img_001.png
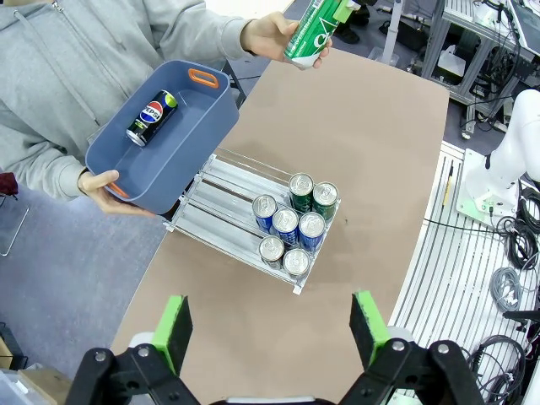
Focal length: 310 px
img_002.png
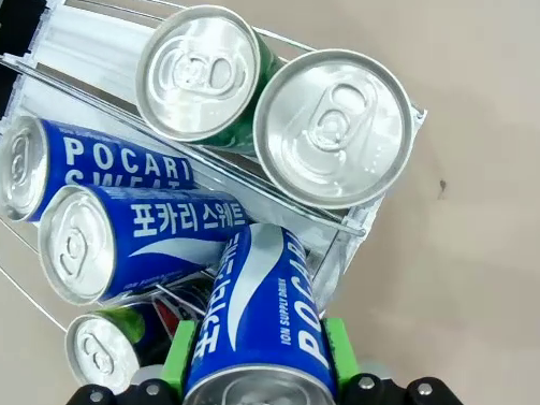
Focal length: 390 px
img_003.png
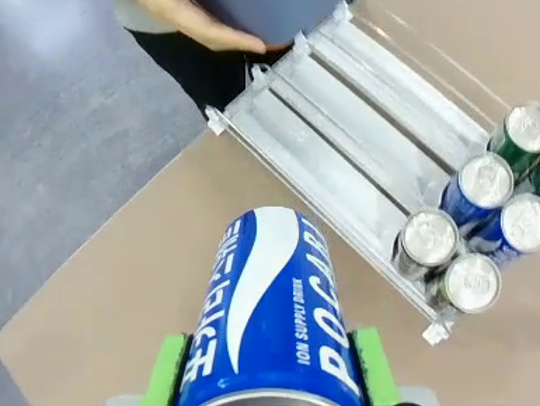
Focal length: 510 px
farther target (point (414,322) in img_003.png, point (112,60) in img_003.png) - point (112,60) in img_003.png
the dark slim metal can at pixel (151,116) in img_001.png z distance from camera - 554 millimeters
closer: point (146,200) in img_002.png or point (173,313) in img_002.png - point (146,200) in img_002.png
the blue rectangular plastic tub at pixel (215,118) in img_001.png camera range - 514 millimeters
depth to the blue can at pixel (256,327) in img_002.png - 114 millimeters
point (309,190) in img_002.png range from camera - 124 millimeters
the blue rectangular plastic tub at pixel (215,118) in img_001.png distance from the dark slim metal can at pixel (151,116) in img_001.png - 144 millimeters
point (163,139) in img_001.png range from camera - 590 millimeters
